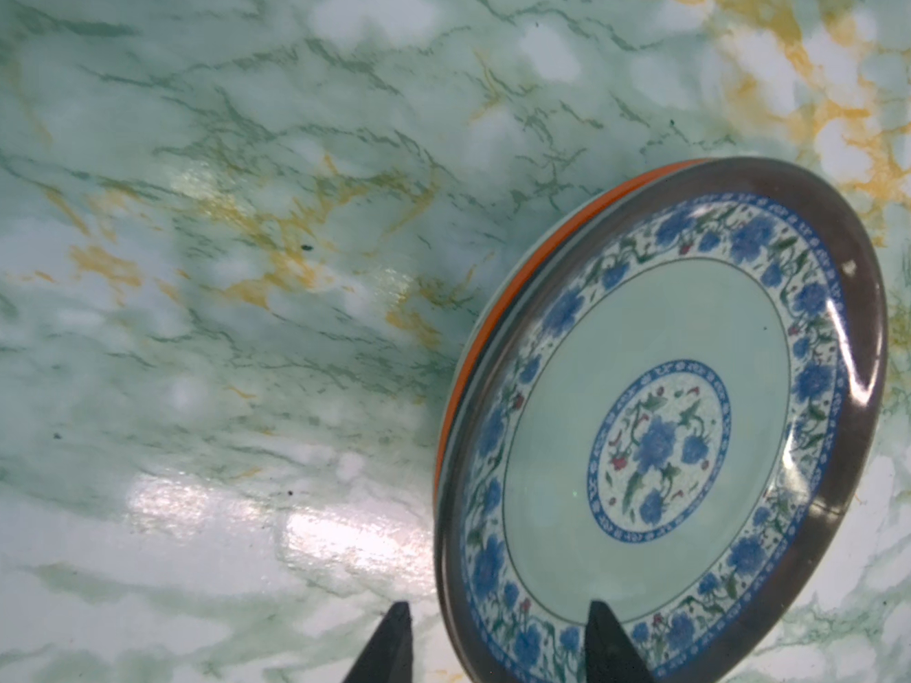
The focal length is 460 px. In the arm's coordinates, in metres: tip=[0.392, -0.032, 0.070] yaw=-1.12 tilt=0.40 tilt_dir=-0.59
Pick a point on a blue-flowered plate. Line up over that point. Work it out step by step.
Blue-flowered plate: at (662, 422)
Spot straight below the gripper: (471, 585)
Offset right in the picture ≈ 0.069 m
Offset up in the picture ≈ 0.020 m
Picture right, in the arm's axes = (cos(yaw), sin(yaw)) = (cos(-1.12), sin(-1.12)) = (0.436, -0.900)
Picture up, in the arm's axes = (-sin(yaw), cos(yaw)) = (0.900, 0.436)
Move = offset right × picture right + offset up × picture up = 0.069 × (0.436, -0.900) + 0.020 × (0.900, 0.436) = (0.048, -0.053) m
New position = tip + move = (0.392, -0.032) + (0.048, -0.053) = (0.440, -0.085) m
Distance to move = √(0.048² + (-0.053)²) = 0.072 m
Lined up to begin with (within 0.02 m)? 0.072 ≥ 0.02, so no
